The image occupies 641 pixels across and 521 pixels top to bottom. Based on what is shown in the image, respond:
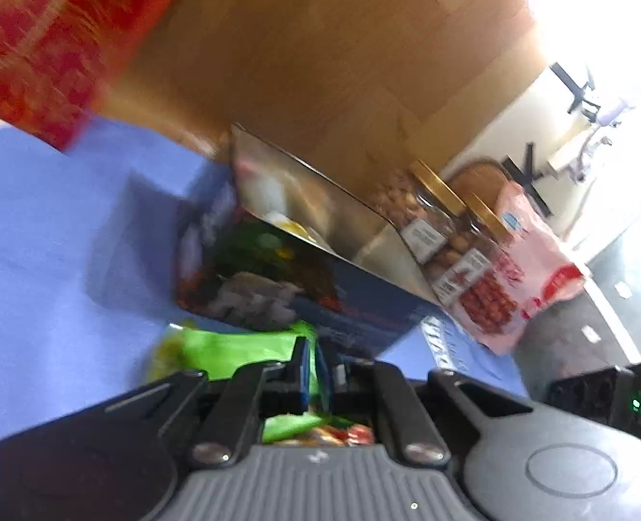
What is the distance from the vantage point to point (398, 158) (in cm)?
44.6

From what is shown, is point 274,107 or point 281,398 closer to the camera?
point 281,398

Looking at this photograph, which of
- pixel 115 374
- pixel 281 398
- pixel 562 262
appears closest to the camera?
pixel 281 398

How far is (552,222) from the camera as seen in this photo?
61.2 centimetres

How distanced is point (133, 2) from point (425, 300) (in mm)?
302

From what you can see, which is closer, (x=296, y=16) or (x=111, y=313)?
(x=111, y=313)

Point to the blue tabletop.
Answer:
(19, 244)

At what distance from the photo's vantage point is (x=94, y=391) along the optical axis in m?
0.135

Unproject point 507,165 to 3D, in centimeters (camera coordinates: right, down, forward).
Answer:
(29.1, -14.8, 49.2)

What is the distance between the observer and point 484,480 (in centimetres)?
4.9

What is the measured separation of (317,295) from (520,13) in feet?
1.358

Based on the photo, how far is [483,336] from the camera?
0.549m

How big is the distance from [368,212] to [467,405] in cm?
29.2

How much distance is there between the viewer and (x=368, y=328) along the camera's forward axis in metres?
0.276

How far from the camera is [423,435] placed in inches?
2.50

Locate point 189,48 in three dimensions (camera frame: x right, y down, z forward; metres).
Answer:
(-0.129, -0.211, 0.295)

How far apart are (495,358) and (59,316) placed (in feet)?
2.001

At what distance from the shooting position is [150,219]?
235mm
